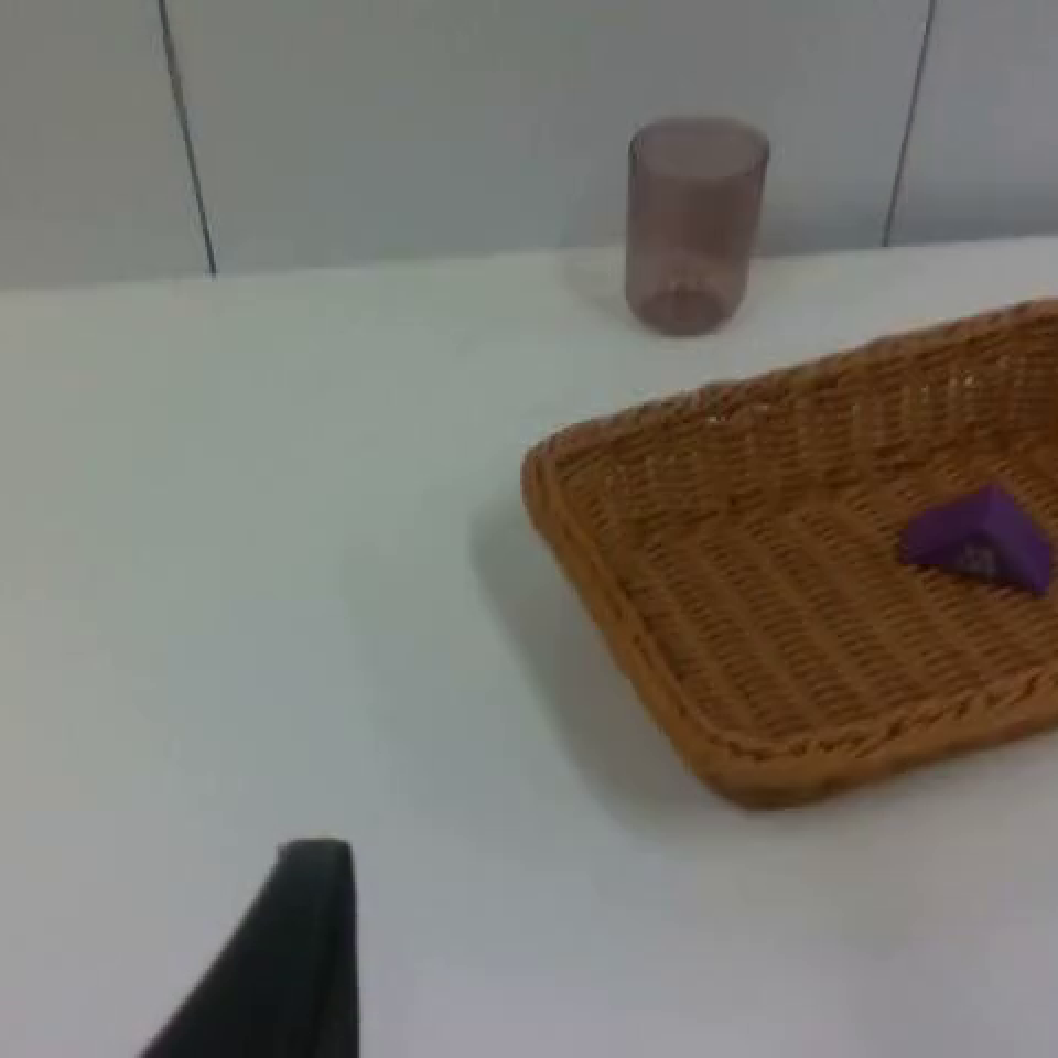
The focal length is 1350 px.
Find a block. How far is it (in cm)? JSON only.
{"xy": [979, 538], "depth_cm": 56.9}
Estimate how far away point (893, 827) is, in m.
0.501
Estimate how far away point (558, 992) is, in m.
0.459
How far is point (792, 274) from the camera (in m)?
0.795
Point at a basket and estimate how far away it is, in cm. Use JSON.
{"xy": [710, 640], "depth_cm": 56.8}
